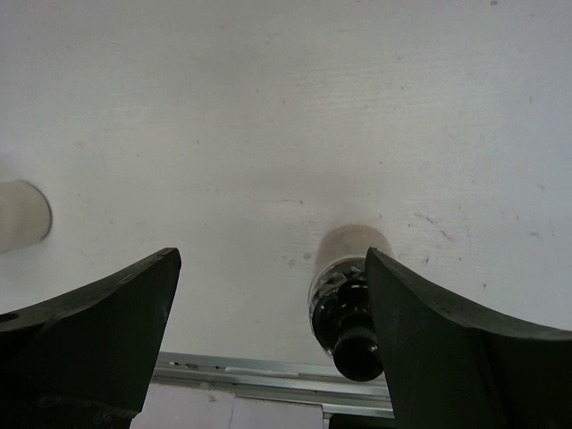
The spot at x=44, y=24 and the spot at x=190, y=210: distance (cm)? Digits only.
20.6
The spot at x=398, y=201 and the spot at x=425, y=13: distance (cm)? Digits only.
14.0
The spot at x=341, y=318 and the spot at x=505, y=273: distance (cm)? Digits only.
17.6
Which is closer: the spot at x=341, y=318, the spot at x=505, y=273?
spot at x=341, y=318
